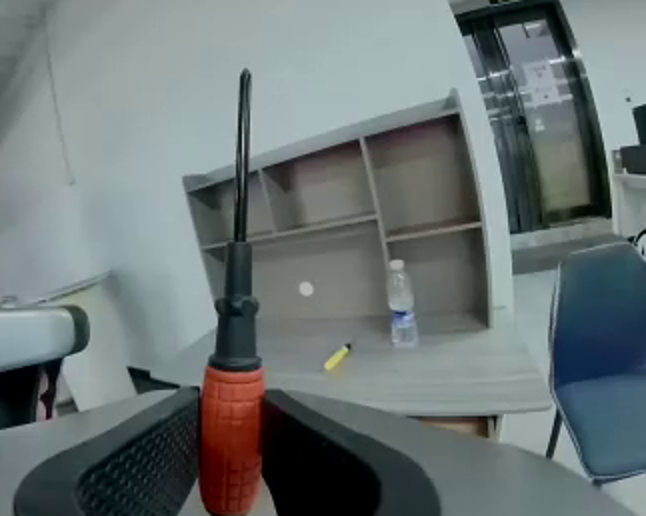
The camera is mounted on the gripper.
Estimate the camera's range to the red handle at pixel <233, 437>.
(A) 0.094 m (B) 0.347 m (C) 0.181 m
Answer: (A)
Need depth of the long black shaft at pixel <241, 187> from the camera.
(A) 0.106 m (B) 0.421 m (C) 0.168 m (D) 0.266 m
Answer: (A)
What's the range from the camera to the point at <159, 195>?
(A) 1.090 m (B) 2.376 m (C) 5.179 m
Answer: (A)
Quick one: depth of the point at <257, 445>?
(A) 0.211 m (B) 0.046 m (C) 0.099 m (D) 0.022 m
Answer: (C)
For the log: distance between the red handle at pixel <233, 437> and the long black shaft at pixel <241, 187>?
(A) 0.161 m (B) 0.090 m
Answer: (B)
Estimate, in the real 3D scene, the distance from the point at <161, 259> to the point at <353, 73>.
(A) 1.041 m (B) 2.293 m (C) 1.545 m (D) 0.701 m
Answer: (A)
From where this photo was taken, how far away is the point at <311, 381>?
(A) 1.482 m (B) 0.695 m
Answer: (B)
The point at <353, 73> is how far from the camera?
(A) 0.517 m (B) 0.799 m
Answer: (B)
